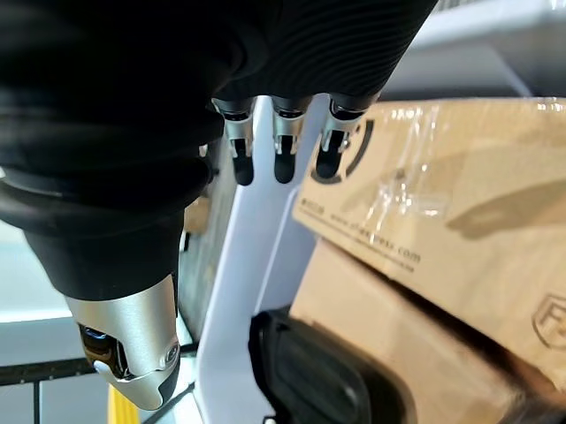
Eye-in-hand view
What's farther from the viewpoint: the surface at 395,213 or the surface at 90,326? the surface at 395,213
Find the distance between the surface at 130,368 and the camera. around 0.080 meters
How much is the distance from the surface at 319,187 to the surface at 104,226? around 0.311 meters
i need the depth for the surface at 319,187 around 0.347 meters
Pick the nearer of the surface at 458,394 and the surface at 509,346. the surface at 509,346
